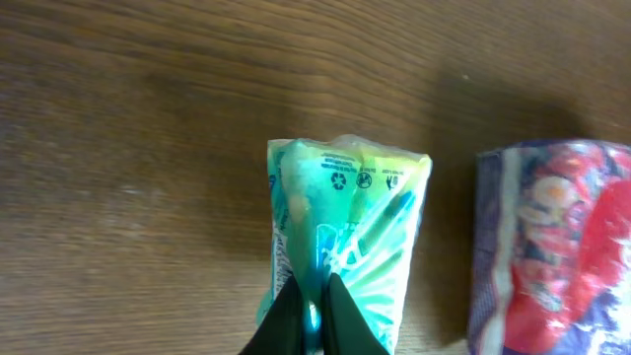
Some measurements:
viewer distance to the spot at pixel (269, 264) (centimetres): 14.6
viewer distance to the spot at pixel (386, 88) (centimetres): 16.7
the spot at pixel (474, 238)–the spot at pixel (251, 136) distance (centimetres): 13.7
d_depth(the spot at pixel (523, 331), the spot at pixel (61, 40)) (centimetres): 3.1
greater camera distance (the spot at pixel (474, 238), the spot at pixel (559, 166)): spot at pixel (474, 238)
